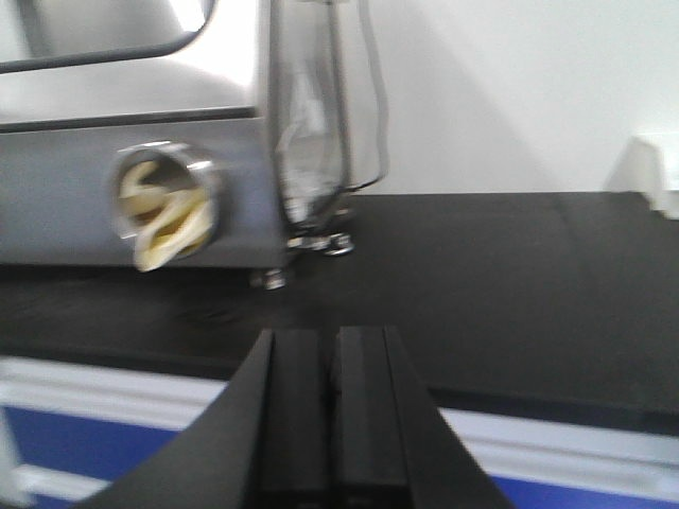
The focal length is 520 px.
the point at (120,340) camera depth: 59 cm
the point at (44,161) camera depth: 71 cm
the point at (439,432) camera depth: 8 cm
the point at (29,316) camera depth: 68 cm
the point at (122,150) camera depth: 66 cm
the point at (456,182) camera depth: 112 cm
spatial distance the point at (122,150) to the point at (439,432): 66 cm
